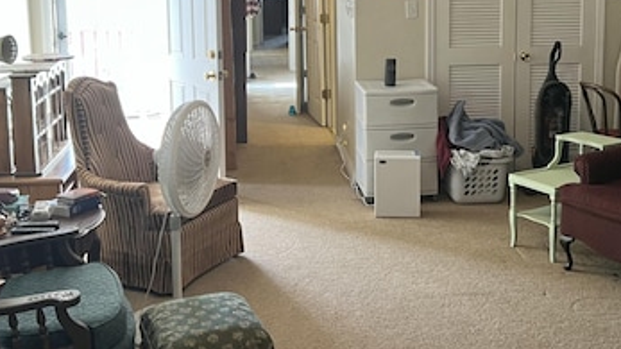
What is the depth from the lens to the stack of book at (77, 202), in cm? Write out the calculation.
Opposite edges: (51, 208), (102, 195)
Physical span parallel to the image plane ~ 21.9 cm
Apparent span = sqrt((102 - 51)**2 + (208 - 195)**2) = 53 px
Focal length ~ 850 px
Distance from the camera = focal length * physical span / apparent span = 850 * 21.9 / 53 = 351.2 cm
